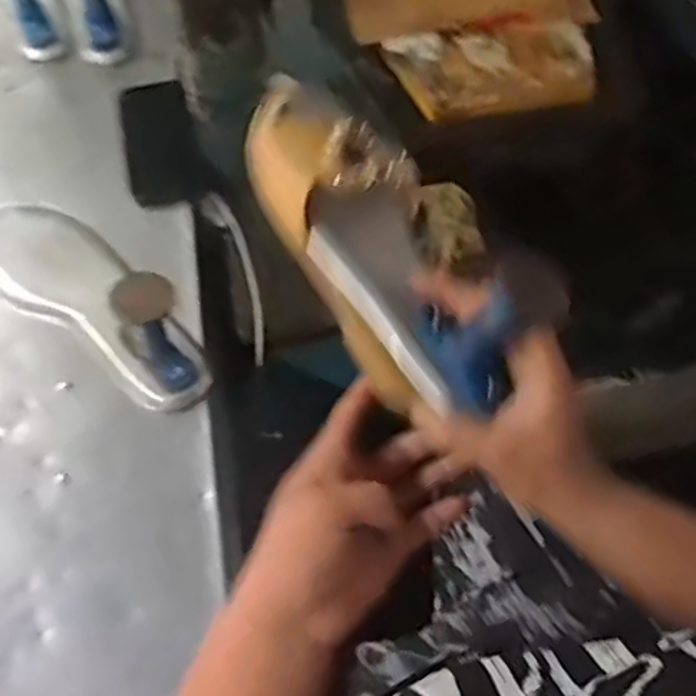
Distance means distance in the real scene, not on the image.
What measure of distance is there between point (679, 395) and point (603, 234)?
0.566 m

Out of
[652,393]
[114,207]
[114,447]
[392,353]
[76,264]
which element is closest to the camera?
[392,353]

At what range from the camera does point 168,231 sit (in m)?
0.730

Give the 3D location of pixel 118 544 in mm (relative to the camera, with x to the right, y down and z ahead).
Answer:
(-163, 140, 574)

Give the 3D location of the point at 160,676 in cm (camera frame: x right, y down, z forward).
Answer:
(-12.3, 21.6, 52.7)

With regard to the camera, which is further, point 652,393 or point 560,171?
point 652,393

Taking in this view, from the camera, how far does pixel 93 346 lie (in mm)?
662

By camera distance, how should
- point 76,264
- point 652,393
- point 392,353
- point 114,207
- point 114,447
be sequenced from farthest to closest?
point 652,393, point 114,207, point 76,264, point 114,447, point 392,353

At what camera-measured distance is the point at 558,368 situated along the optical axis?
455mm

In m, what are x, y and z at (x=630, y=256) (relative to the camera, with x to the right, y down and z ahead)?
(0.292, -0.095, 0.818)

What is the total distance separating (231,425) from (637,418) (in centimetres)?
85.9

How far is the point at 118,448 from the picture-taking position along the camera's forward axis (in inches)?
24.38

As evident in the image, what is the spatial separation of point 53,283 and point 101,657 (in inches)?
12.25

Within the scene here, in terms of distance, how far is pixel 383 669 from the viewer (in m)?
0.624

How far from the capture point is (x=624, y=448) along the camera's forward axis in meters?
1.337

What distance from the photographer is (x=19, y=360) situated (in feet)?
2.161

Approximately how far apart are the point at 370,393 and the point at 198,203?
0.370 meters

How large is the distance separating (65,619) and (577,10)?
25.36 inches

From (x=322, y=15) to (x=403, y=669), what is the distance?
56.6 centimetres

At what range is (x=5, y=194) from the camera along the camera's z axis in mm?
764

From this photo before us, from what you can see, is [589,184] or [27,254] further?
[589,184]

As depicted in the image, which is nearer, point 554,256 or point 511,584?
point 511,584

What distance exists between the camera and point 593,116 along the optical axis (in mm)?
754
